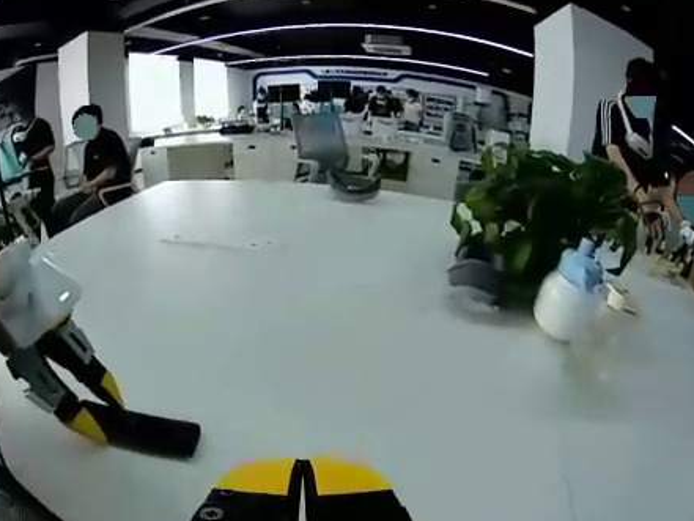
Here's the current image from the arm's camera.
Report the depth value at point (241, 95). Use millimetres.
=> 5838 millimetres
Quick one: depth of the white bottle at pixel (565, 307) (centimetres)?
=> 43.1 centimetres
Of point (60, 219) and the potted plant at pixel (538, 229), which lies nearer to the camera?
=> The potted plant at pixel (538, 229)
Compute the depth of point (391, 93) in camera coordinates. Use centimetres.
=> 516.7 centimetres
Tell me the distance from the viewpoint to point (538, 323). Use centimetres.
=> 47.9 centimetres
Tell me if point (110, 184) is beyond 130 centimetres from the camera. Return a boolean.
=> True
